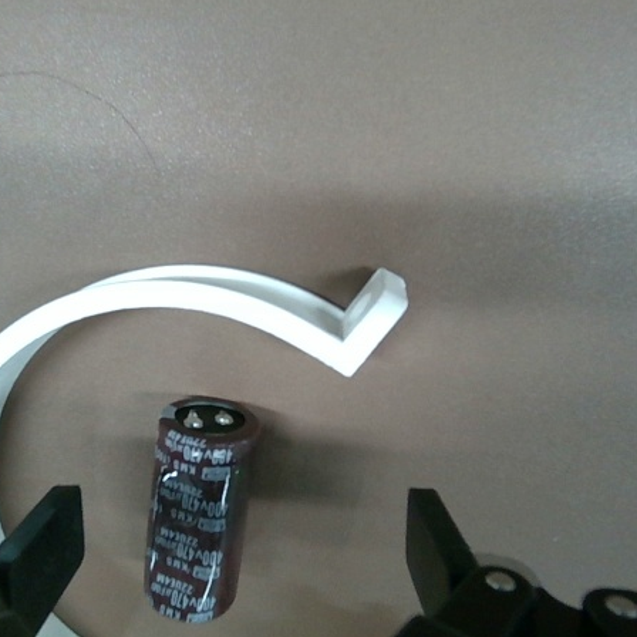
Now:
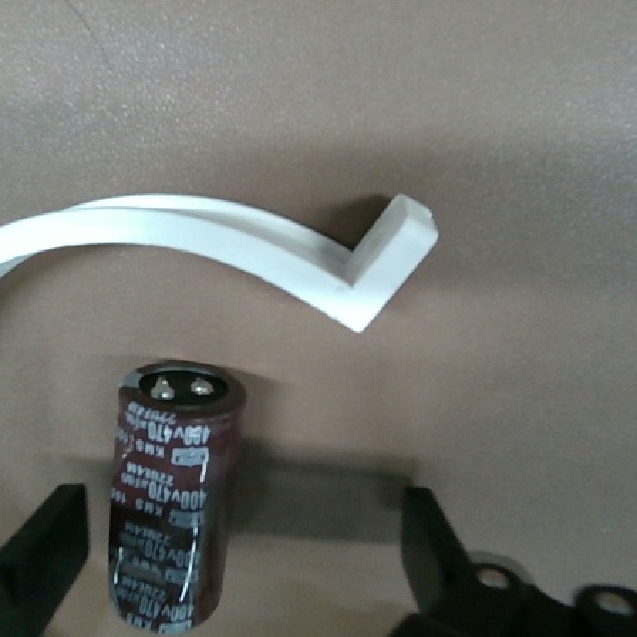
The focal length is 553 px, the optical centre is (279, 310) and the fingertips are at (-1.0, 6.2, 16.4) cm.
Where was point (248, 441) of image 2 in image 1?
[261, 461]
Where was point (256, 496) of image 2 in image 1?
[266, 510]
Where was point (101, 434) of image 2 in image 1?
[138, 456]
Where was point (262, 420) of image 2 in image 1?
[272, 444]
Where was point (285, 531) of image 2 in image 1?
[290, 539]
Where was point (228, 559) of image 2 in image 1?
[242, 562]
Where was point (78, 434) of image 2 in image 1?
[119, 456]
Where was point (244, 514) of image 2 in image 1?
[256, 525]
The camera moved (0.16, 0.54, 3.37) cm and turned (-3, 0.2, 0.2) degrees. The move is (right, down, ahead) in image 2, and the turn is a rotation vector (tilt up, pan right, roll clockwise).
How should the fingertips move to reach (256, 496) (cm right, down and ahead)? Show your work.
Same point in image 1: (266, 510)
Lens distortion: small
Without the rotation = (266, 510) rotated by (3, -0.2, -0.2) degrees = (265, 478)
Parallax in y = 478 - 496 = -18 px
Pixels from centre = 478 - 310 = 168 px
Depth = (focal length × move down - pixels from centre × move ahead) / parallax = (553 × 0.54 - 168 × 3.37) / (-18) = (298.62 - 566.16) / (-18) = -267.54 / (-18) = 14.9 cm
Right of the camera = (x - centre x) × depth / focal length = (256 - 279) × 14.9 / 553 = -0.6 cm
Down from the camera = (y - centre y) × depth / focal length = (496 - 310) × 14.9 / 553 = 5.0 cm
Offset = (right, down, depth) - fingertips = (-0.6, 5.0, 14.9) - (-1.0, 6.2, 16.4) = (0.4, -1.2, -1.5) cm
If I closed now, would that point be between the fingertips? maybe
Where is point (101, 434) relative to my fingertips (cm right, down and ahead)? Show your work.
Same point in image 1: (138, 456)
Lens distortion: small
Without the rotation = (138, 456) rotated by (3, -0.2, -0.2) degrees = (138, 426)
Parallax in x = 138 - 101 = 37 px
Pixels from centre = 138 - 279 = -141 px
Depth = (focal length × move right - pixels from centre × move ahead) / parallax = (553 × 0.16 - (-141) × 3.37) / 37 = (88.48 - (-475.17)) / 37 = 563.65 / 37 = 15.2 cm
Right of the camera = (x - centre x) × depth / focal length = (101 - 279) × 15.2 / 553 = -4.9 cm
Down from the camera = (y - centre y) × depth / focal length = (434 - 310) × 15.2 / 553 = 3.4 cm
Offset = (right, down, depth) - fingertips = (-4.9, 3.4, 15.2) - (-1.0, 6.2, 16.4) = (-3.9, -2.8, -1.2) cm
If I closed now, would that point be between the fingertips? no
